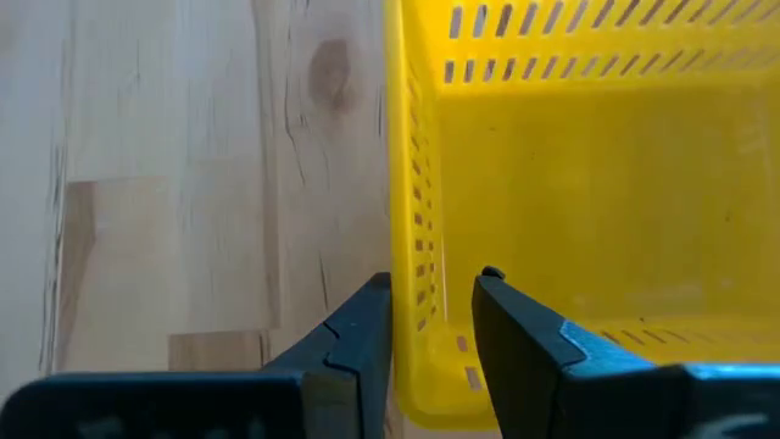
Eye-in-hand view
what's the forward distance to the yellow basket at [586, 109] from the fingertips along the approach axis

2.5 in

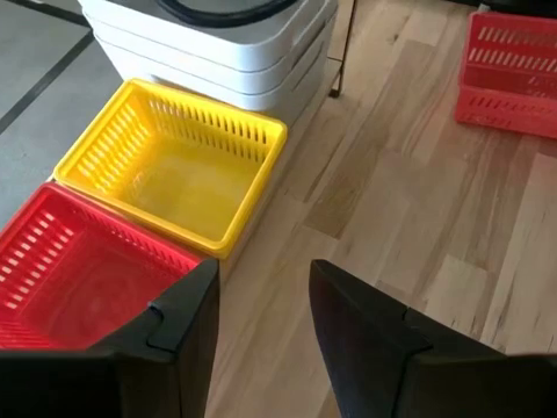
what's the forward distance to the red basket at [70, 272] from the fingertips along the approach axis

8.5 in

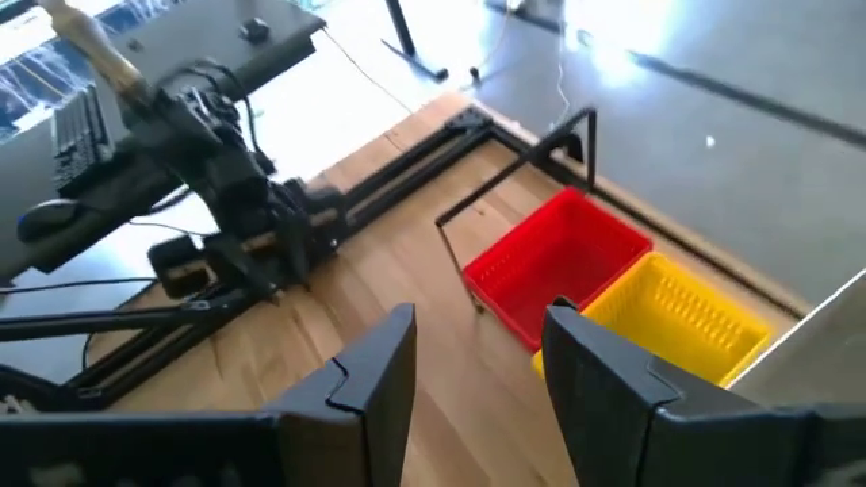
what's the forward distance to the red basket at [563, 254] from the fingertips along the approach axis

15.2 in

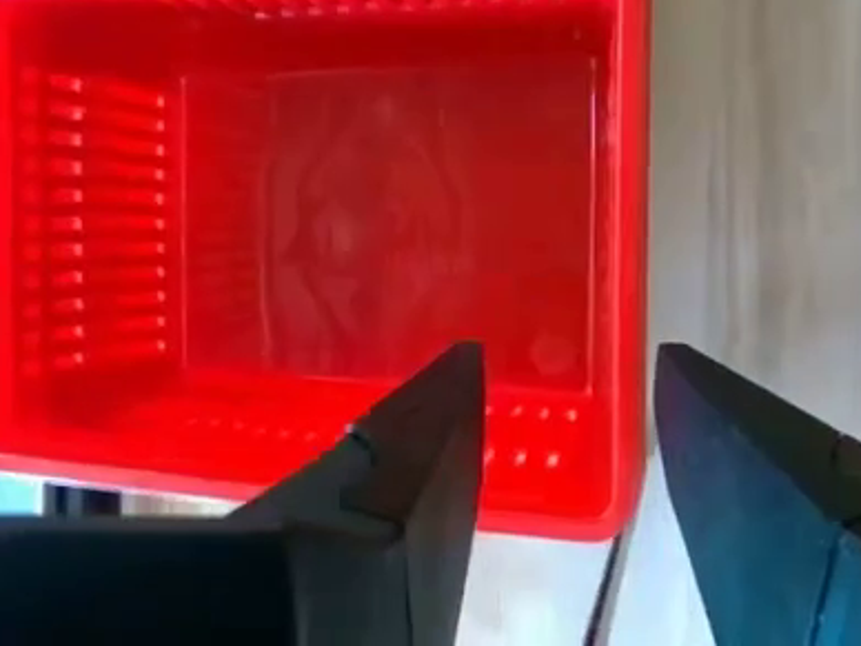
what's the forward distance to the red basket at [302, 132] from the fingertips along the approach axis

5.5 in

